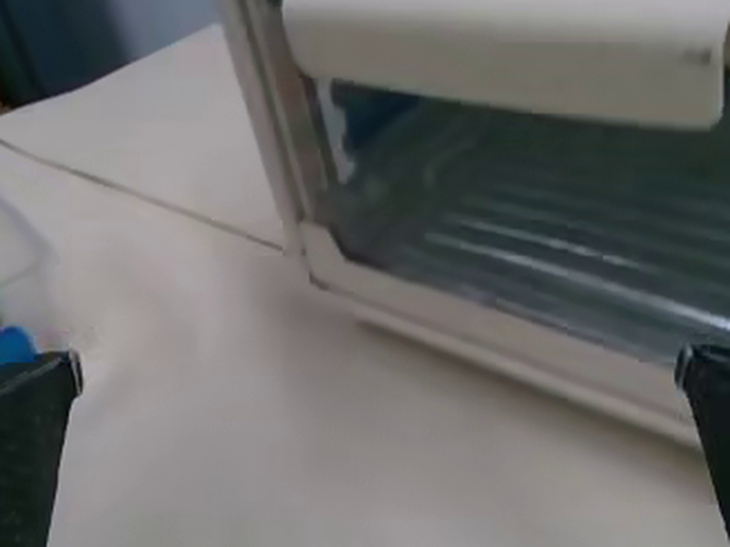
> which of the point at x=270, y=325 and the point at x=581, y=245 does the camera see from farther away
a) the point at x=270, y=325 b) the point at x=581, y=245
a
> In this picture, how far from the camera is the point at x=277, y=94?
a) 32cm b) 60cm c) 17cm
a
> Find the distance between the point at x=306, y=127 and the point at x=581, y=245.
a) 17cm b) 11cm c) 25cm d) 8cm
b
> Estimate the true distance between the point at x=573, y=96 and the point at x=388, y=332.
a) 20cm b) 35cm c) 11cm
a
